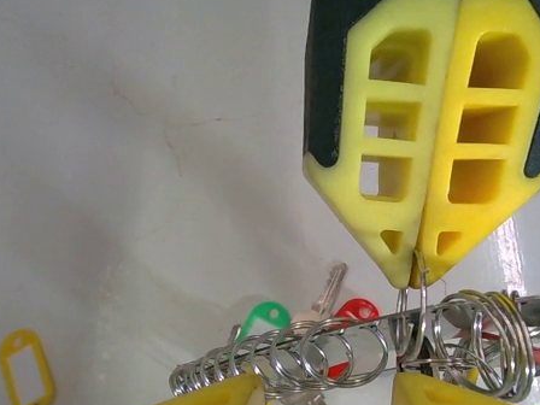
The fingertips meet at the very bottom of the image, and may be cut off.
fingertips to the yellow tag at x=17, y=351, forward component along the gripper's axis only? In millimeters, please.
130 millimeters from the fingertips.
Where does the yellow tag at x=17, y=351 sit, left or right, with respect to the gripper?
Left for the yellow tag at x=17, y=351.
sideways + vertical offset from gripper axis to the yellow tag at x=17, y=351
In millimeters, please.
It's 168 millimeters to the left and 103 millimeters down in the gripper's frame.
